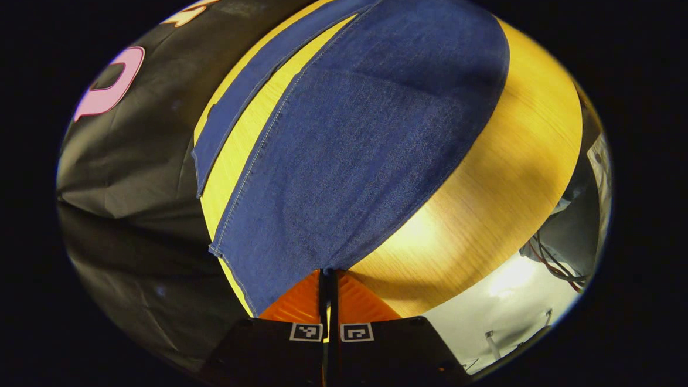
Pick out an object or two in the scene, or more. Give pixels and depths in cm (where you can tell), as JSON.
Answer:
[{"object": "wooden desk", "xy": [503, 177]}, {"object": "jeans", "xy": [356, 159], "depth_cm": 13.8}]

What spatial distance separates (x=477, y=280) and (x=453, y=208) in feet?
0.187

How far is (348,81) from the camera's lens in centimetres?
14.8

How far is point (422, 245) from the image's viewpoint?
0.109 meters

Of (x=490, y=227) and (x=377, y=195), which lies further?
(x=377, y=195)

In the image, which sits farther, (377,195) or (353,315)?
(377,195)

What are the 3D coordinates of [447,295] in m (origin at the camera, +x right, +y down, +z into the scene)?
(0.069, 0.075, 0.092)

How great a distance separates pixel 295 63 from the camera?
21.1cm

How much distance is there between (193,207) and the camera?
57.7 centimetres

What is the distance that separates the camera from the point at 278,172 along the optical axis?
0.603 ft

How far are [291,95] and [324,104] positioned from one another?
61 mm

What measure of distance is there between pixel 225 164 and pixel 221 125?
122 millimetres

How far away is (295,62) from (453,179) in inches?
10.99

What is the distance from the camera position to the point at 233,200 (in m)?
0.228

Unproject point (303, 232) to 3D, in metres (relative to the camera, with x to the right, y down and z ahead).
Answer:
(-0.035, 0.039, 0.158)

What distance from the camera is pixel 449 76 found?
9.7 centimetres

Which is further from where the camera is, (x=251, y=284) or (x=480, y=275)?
(x=251, y=284)

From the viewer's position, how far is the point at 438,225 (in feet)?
0.345
